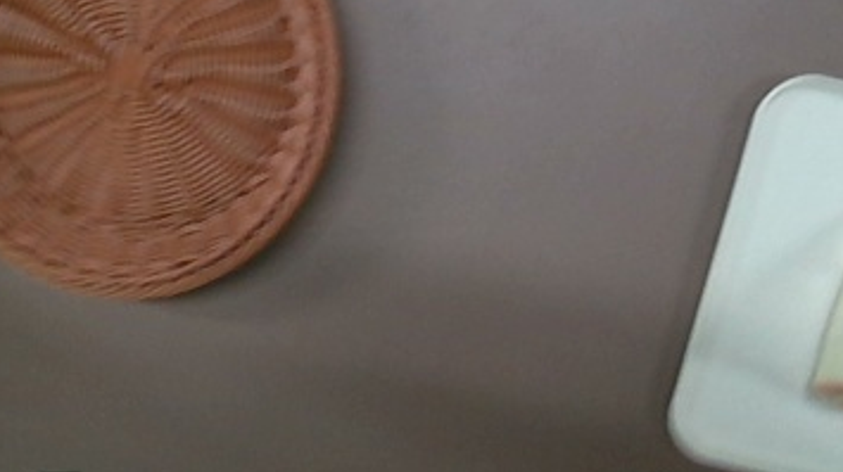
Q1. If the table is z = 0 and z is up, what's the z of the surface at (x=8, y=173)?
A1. 21 millimeters.

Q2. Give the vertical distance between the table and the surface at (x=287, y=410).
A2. 0 millimeters.

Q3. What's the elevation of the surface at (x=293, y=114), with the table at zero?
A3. 30 millimeters.

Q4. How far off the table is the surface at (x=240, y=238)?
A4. 50 millimeters.

